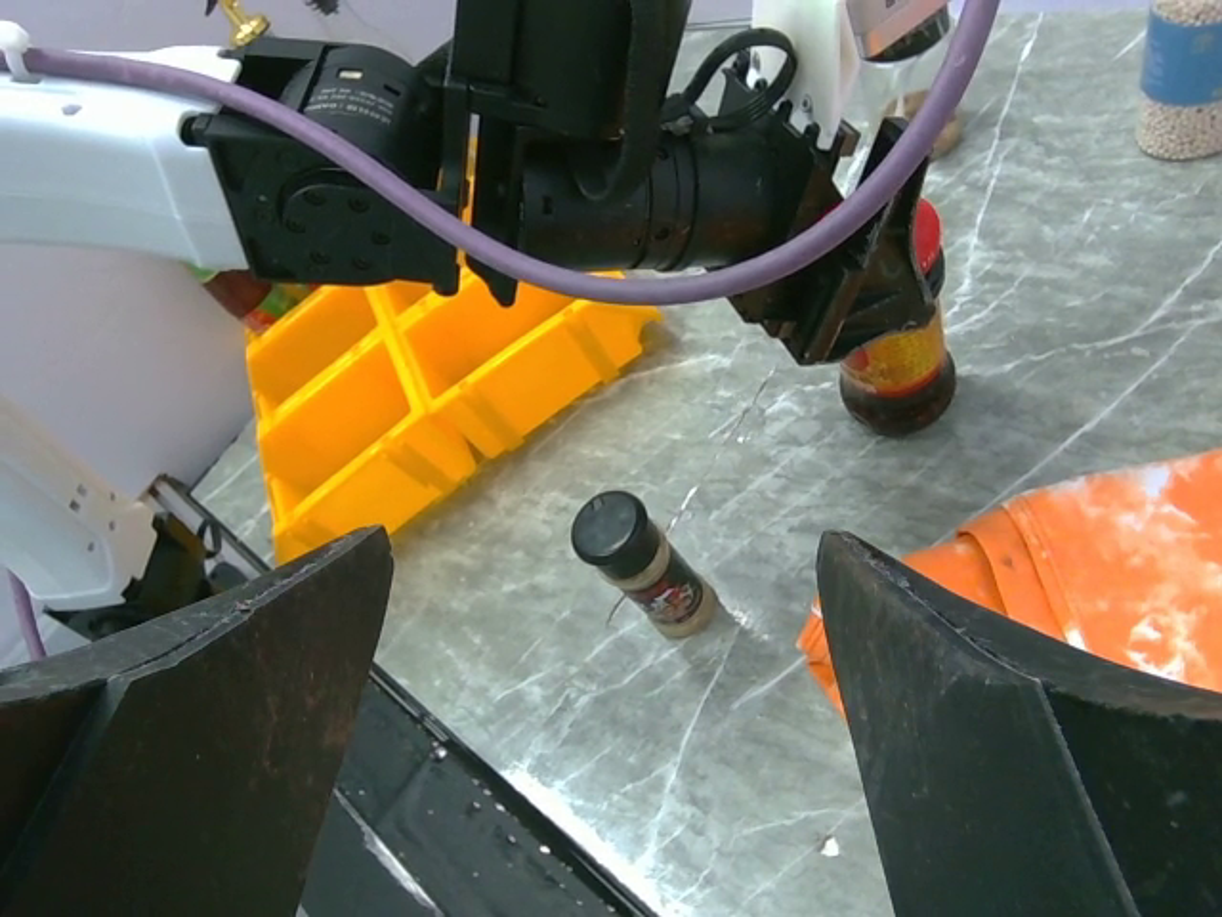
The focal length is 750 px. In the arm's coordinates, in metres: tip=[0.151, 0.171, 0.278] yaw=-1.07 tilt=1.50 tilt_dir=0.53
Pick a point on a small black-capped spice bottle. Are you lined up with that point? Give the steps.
Small black-capped spice bottle: pixel (617, 539)
Where the gripper would land if lowered vertically: (866, 800)
Offset right in the picture ≈ -0.078 m
Offset up in the picture ≈ 0.105 m
Picture right, in the arm's axes = (cos(yaw), sin(yaw)) = (cos(-1.07), sin(-1.07)) = (0.480, -0.877)
Picture up, in the arm's axes = (-sin(yaw), cos(yaw)) = (0.877, 0.480)
Move = offset right × picture right + offset up × picture up = -0.078 × (0.480, -0.877) + 0.105 × (0.877, 0.480) = (0.055, 0.119) m
Target = tip + move = (0.151, 0.171) + (0.055, 0.119) = (0.206, 0.290) m
Distance to move = √(0.055² + 0.119²) = 0.131 m
Lined up (within 0.02 m)? 0.131 ≥ 0.02, so no
